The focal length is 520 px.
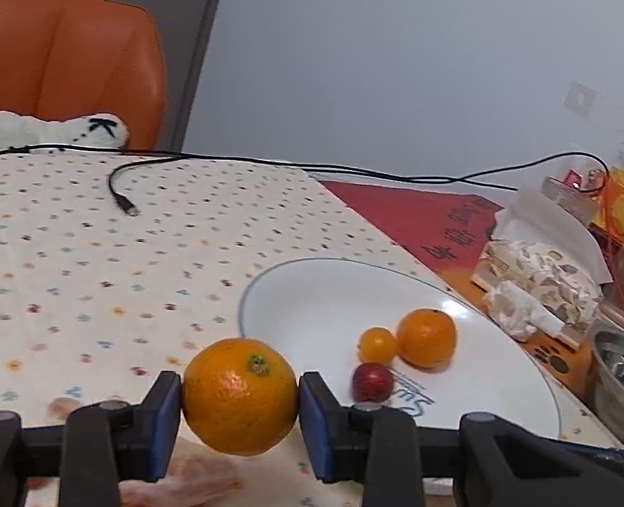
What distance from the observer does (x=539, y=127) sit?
0.896m

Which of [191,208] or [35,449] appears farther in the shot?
[191,208]

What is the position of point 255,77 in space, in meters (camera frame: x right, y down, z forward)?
(-0.168, -0.553, 1.549)

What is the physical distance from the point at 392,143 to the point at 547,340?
2.566 ft

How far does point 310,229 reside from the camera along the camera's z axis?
51.6 centimetres

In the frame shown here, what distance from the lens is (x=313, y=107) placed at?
136.5 cm

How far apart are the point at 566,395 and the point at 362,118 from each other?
977mm

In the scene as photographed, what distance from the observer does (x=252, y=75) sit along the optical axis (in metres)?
1.565

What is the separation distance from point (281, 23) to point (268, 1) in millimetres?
115

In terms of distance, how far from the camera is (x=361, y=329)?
0.356m

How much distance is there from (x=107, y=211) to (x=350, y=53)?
3.280 feet

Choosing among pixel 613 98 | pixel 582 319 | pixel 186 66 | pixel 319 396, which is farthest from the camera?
pixel 186 66

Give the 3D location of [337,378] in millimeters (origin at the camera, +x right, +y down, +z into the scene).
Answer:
(16, 75, 305)

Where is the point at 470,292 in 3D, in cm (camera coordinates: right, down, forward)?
(16.5, 3.9, 51.7)

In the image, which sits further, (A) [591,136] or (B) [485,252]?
(A) [591,136]

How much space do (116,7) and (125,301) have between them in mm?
743

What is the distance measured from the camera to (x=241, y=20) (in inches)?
62.88

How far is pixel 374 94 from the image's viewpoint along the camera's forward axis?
1.199 meters

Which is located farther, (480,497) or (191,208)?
(191,208)

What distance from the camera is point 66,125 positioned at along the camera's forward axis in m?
0.753

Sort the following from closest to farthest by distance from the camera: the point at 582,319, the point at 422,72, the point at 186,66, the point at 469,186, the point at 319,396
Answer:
1. the point at 319,396
2. the point at 582,319
3. the point at 469,186
4. the point at 422,72
5. the point at 186,66

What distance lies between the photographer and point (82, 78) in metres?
0.808

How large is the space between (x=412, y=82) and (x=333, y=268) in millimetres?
880
